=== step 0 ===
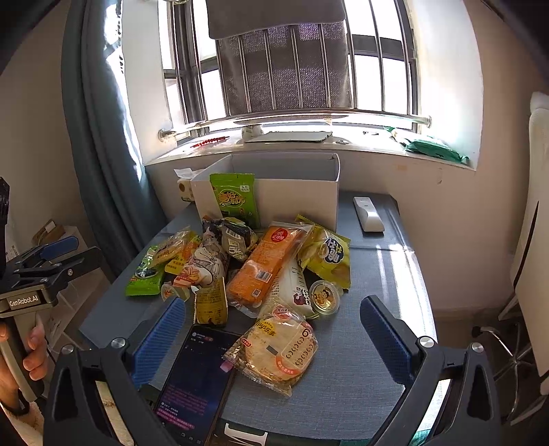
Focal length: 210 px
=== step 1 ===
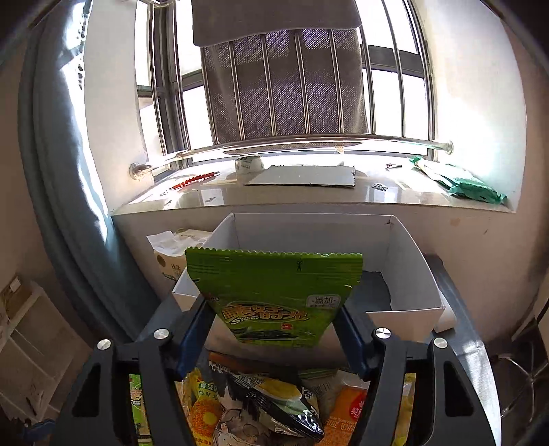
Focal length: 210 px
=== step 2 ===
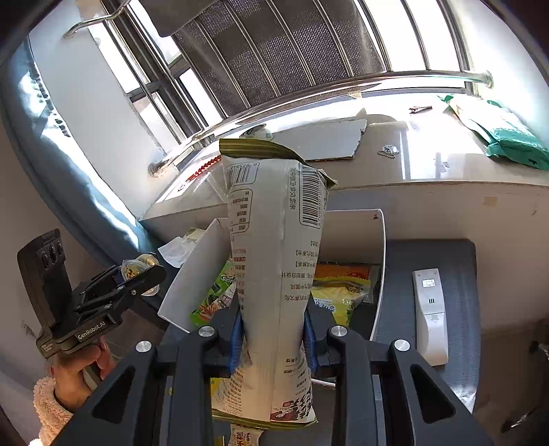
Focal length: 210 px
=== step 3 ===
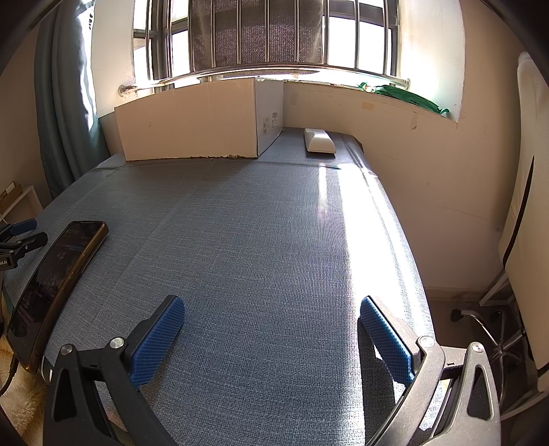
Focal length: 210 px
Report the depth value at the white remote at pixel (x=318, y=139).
Around 11.8 in
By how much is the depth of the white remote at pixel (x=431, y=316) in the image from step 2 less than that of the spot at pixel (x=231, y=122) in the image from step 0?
30.3 in
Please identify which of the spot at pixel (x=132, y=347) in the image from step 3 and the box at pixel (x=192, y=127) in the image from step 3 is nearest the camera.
The spot at pixel (x=132, y=347) in the image from step 3
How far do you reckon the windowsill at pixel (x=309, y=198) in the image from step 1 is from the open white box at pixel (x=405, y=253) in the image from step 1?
Around 8.5 in
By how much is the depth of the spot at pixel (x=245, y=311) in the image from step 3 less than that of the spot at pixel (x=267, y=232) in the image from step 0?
8.5 in
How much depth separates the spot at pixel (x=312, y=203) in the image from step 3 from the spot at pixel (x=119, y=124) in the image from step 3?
Around 3.3 in
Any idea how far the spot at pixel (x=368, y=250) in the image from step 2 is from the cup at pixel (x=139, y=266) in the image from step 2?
Around 11.8 in
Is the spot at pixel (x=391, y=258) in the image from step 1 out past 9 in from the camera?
Yes
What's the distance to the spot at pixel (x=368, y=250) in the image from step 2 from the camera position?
Around 11.4 in
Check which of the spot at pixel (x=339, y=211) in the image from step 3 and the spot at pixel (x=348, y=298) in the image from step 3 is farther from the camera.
The spot at pixel (x=339, y=211) in the image from step 3
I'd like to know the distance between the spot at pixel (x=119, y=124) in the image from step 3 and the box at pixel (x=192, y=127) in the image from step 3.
Around 7.0 in
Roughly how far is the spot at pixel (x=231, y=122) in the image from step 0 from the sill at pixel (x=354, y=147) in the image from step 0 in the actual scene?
Around 28.0 in
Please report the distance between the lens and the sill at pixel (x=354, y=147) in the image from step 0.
Around 20.7 in
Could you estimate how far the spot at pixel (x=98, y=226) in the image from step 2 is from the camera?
Around 18.9 in
